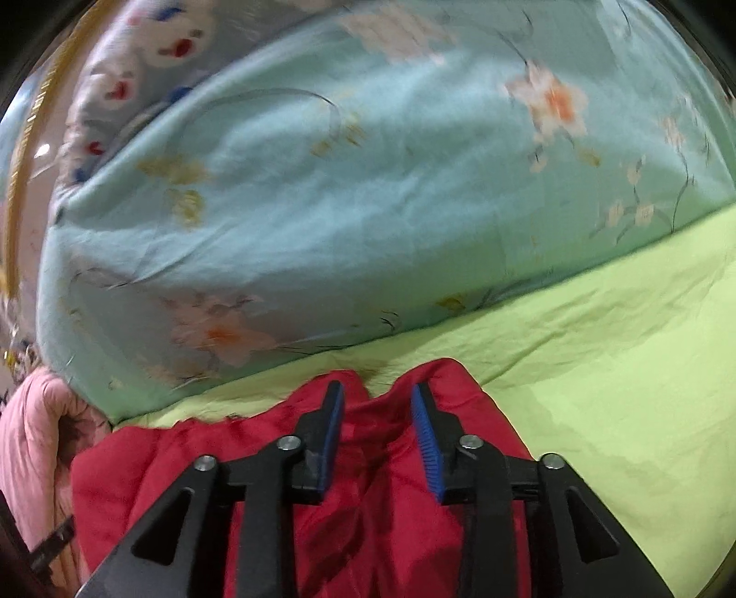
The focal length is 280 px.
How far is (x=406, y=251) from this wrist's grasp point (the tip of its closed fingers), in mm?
89

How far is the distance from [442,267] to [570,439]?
148 mm

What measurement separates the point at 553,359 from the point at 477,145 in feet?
0.507

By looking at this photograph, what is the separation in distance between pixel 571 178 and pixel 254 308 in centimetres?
24.8

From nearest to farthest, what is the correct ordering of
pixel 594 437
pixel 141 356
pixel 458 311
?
pixel 594 437
pixel 458 311
pixel 141 356

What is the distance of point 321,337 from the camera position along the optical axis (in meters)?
0.229

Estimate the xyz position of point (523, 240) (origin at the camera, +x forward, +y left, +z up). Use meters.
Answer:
(0.168, -0.103, 0.050)

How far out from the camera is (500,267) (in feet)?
0.598

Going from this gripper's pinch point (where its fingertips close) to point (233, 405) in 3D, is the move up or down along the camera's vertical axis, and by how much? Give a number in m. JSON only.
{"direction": "down", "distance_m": 0.061}

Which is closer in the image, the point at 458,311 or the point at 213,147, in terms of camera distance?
the point at 213,147

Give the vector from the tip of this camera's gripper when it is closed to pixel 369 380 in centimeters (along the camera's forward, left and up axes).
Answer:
(9.9, 0.3, -1.8)

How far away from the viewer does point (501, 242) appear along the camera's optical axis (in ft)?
0.556

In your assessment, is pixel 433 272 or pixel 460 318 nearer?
pixel 433 272

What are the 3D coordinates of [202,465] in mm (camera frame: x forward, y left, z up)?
(61, 48, -43)

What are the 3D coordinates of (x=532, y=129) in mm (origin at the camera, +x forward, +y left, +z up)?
(131, -103, 117)

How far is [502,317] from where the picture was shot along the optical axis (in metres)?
0.195

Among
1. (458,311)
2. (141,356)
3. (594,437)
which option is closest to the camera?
(594,437)

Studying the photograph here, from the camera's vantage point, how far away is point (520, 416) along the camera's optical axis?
172 millimetres

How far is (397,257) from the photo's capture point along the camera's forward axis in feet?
0.572

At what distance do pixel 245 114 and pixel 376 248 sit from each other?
12.3 cm

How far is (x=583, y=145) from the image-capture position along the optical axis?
0.130 m

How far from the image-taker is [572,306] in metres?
0.173

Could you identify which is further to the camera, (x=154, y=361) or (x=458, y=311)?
(x=154, y=361)

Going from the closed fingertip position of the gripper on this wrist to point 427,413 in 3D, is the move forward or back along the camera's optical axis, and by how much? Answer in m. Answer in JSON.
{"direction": "back", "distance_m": 0.033}

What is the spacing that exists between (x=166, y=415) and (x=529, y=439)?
44.7cm

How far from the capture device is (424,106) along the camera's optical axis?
132 mm
